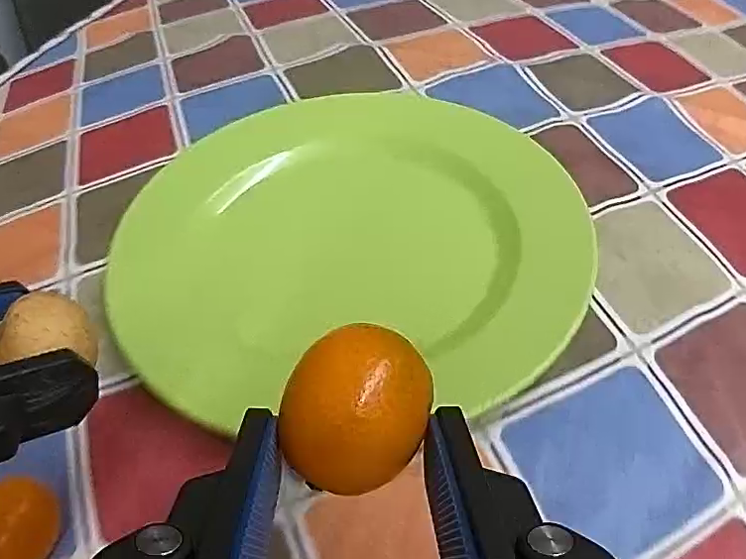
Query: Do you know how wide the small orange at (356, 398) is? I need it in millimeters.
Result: 28
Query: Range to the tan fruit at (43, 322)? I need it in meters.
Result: 0.138
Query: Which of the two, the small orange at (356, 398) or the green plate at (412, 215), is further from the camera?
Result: green plate
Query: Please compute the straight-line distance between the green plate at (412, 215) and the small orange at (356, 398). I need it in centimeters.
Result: 18.6
